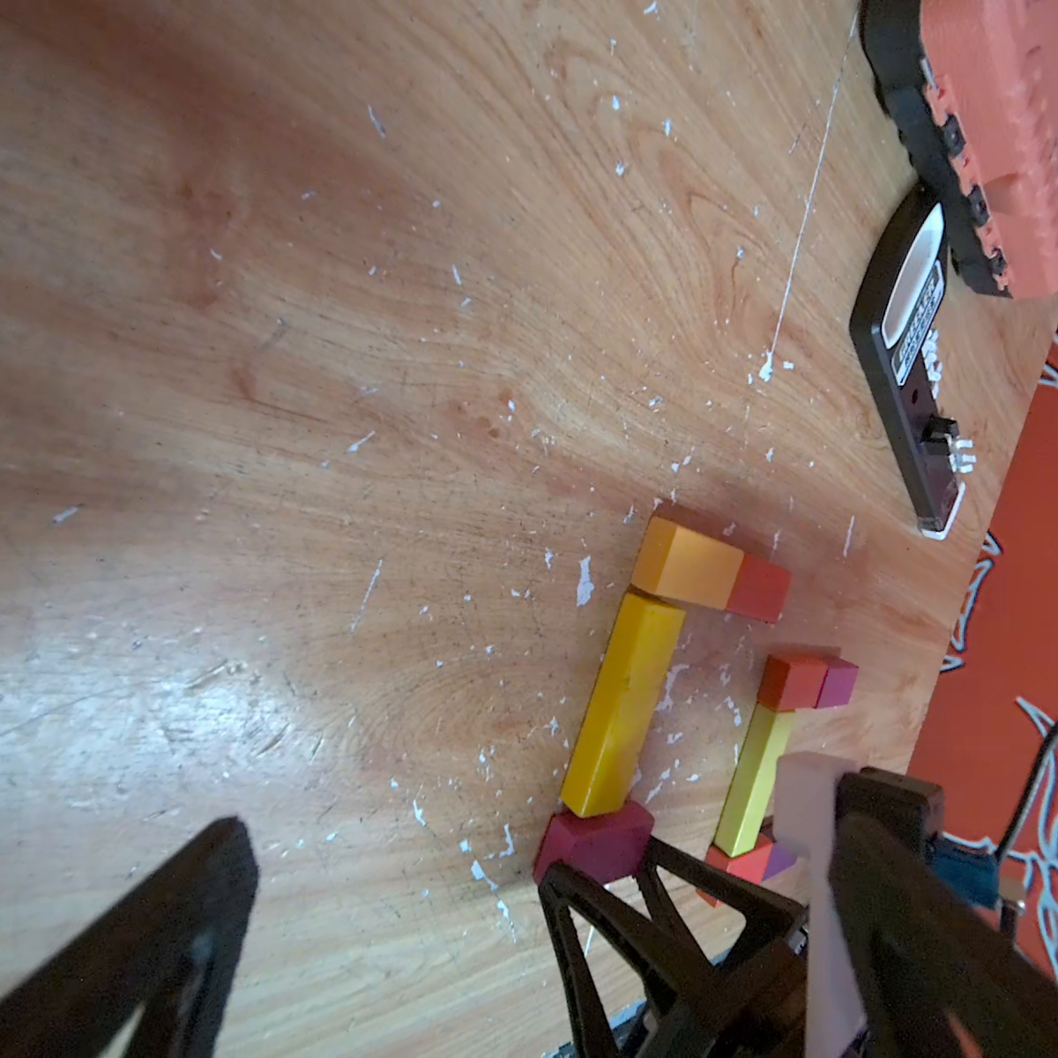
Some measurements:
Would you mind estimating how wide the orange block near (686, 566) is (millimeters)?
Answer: 29 mm
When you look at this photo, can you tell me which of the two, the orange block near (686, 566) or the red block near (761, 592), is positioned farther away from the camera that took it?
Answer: the red block
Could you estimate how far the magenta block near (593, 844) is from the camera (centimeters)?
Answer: 26.1 cm
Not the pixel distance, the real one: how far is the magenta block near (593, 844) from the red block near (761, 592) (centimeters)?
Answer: 14.1 cm
